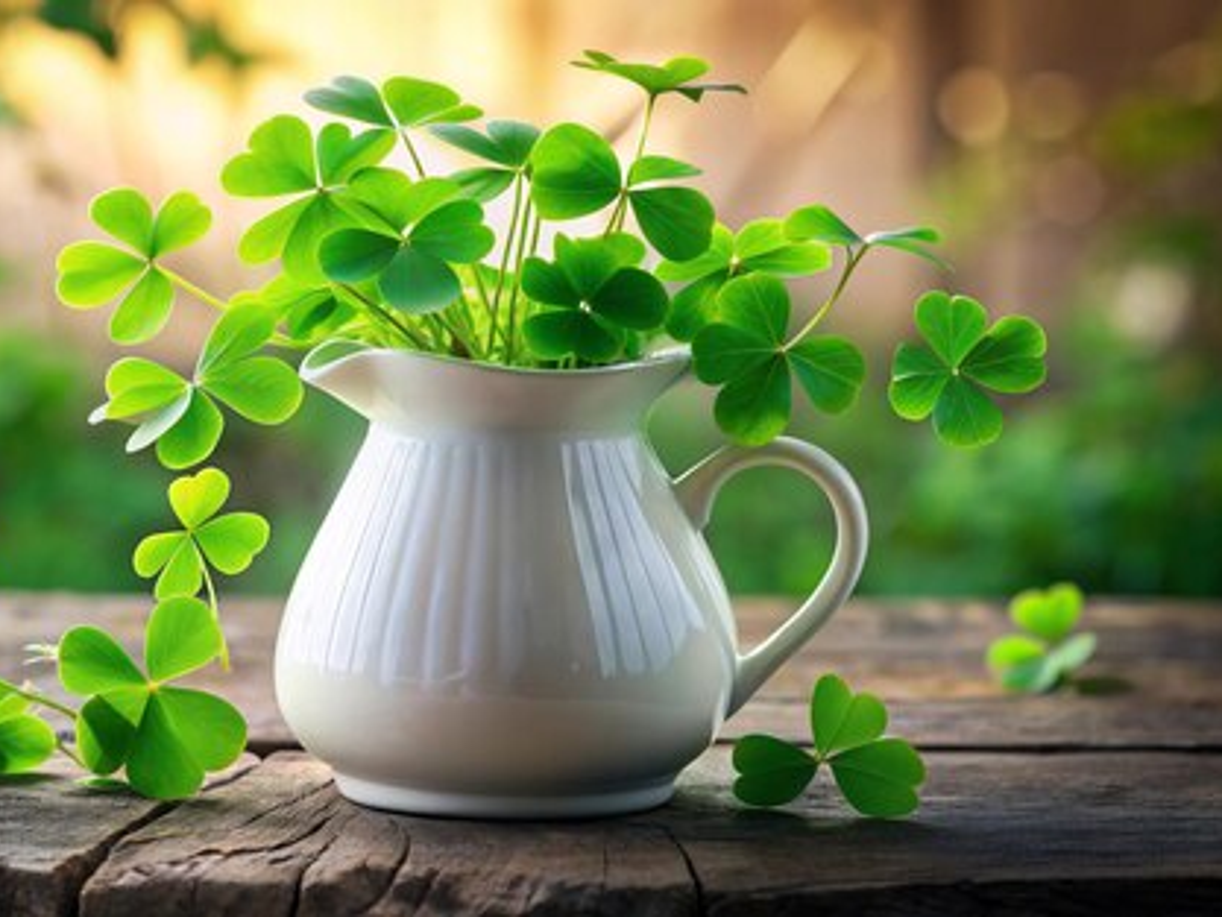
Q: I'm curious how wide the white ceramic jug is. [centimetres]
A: The estimated width of the white ceramic jug is 11.7 cm.
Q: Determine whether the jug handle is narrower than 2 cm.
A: no
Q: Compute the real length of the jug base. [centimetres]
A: Measured along its longest side, the jug base is about 6.6 cm.
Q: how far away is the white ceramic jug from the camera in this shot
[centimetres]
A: From the lens, the white ceramic jug is about 59.2 cm away.
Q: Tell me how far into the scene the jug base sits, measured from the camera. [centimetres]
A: The scene depth at the jug base is 59.8 cm.
